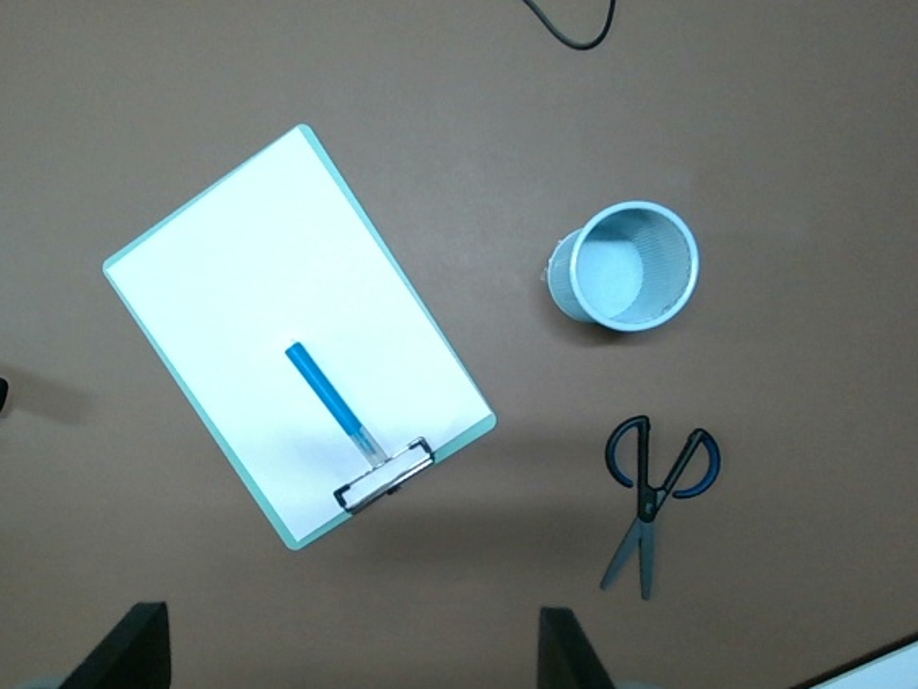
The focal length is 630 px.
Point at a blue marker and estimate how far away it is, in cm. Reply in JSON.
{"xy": [297, 354], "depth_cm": 54.2}
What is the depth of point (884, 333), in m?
0.52
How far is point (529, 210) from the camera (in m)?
0.53
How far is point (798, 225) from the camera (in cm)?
52.0
